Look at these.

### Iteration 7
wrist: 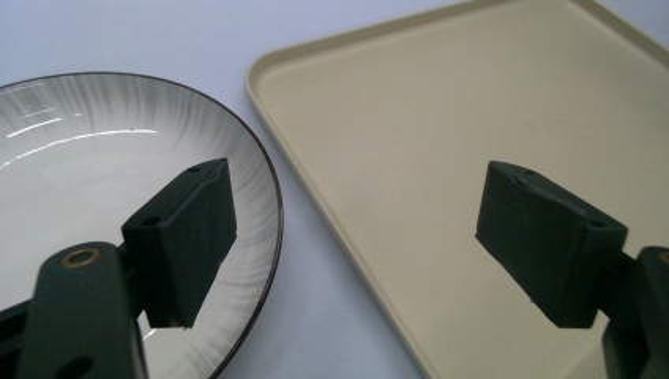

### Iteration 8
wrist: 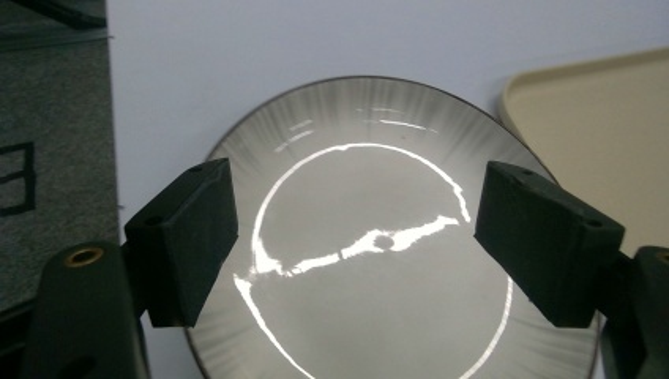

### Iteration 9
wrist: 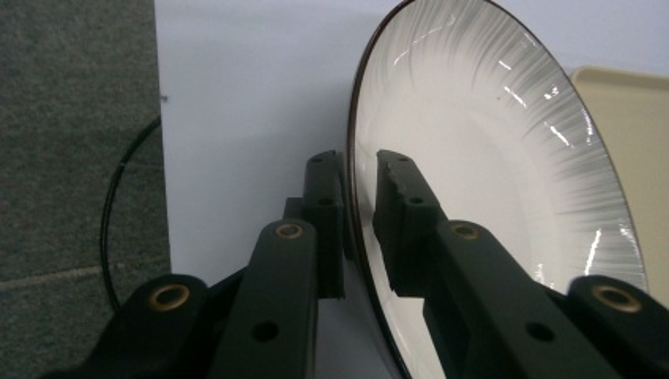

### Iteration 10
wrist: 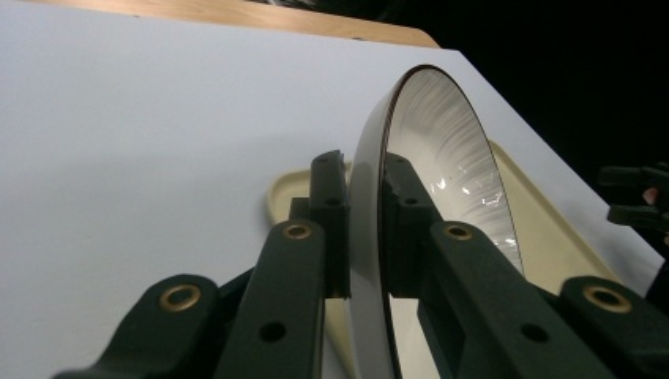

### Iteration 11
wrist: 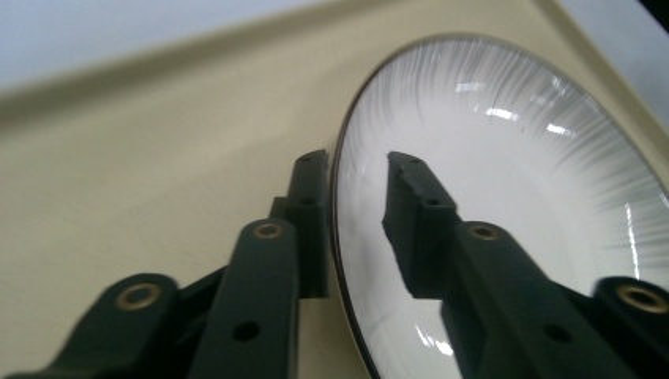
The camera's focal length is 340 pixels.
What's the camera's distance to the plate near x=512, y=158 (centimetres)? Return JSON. {"answer_cm": 17.9}
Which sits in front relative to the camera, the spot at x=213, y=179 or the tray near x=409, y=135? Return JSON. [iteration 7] {"answer": "spot at x=213, y=179"}
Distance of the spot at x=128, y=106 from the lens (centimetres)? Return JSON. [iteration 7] {"answer_cm": 19.3}
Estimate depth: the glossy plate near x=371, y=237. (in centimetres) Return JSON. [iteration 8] {"answer_cm": 17.2}
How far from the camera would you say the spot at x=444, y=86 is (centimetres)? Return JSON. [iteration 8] {"answer_cm": 23.1}
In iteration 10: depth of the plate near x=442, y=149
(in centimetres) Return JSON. {"answer_cm": 19.6}
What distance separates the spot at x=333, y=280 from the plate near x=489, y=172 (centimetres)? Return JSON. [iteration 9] {"answer_cm": 12.1}
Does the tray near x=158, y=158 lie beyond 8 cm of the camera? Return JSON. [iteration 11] {"answer": true}
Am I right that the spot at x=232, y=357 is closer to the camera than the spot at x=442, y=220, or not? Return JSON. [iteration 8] {"answer": true}
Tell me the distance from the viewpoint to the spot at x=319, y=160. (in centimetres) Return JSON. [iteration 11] {"answer_cm": 10.3}
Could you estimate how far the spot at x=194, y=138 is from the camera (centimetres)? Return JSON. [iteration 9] {"answer_cm": 12.4}
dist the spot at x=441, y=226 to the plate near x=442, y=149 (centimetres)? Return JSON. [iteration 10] {"answer_cm": 12.7}
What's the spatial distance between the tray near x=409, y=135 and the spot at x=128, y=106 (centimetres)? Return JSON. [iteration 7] {"answer_cm": 17.5}
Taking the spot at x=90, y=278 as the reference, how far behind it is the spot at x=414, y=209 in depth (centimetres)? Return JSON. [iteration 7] {"answer_cm": 14.5}
